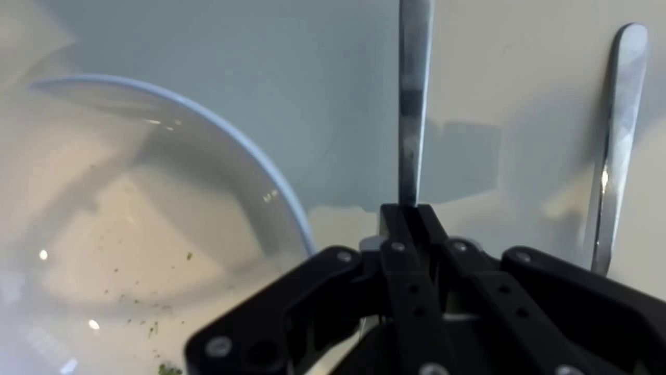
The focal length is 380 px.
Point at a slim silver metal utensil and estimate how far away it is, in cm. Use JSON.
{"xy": [630, 48], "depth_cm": 16.8}
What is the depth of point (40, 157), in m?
0.192
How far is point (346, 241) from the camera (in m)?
0.201
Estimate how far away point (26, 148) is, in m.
0.194
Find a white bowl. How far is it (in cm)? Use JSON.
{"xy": [153, 224], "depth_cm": 20.4}
